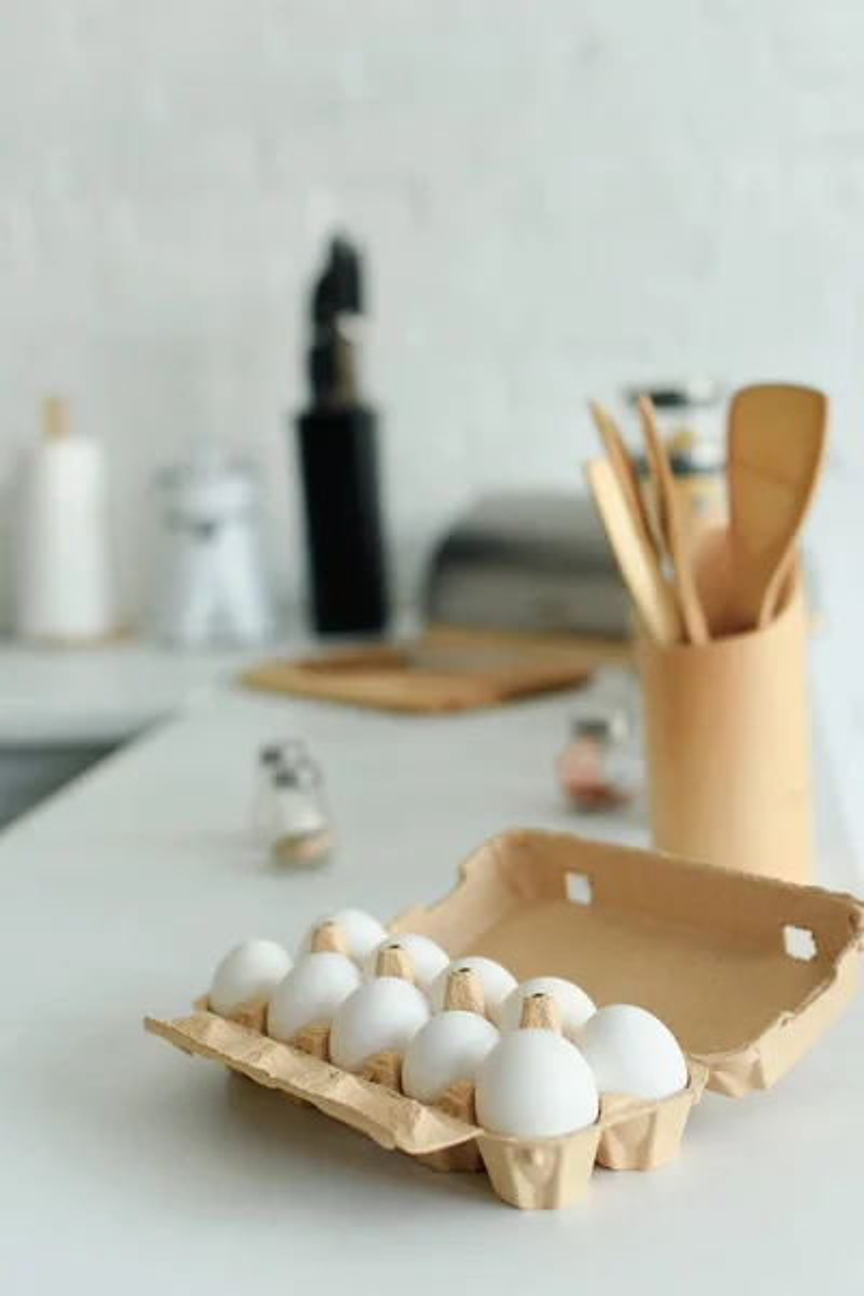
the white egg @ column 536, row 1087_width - 4cm.
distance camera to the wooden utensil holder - 141cm.
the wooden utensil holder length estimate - 12cm.
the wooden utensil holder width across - 9cm.
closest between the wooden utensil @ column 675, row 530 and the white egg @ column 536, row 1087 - The white egg.
